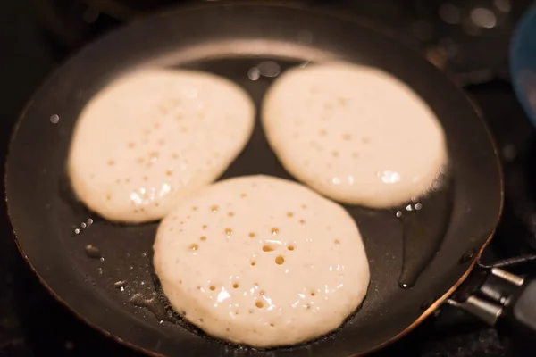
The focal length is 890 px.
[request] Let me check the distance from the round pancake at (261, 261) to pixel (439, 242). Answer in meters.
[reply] Roughly 0.093 m in a straight line.
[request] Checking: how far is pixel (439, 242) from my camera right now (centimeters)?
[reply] Around 44.4 cm.
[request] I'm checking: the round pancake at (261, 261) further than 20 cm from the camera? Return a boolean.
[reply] true
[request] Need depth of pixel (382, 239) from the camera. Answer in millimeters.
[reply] It's about 446 mm away.
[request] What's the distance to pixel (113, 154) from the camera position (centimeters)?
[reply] Around 46.1 cm.
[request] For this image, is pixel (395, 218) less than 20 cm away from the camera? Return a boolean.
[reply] false
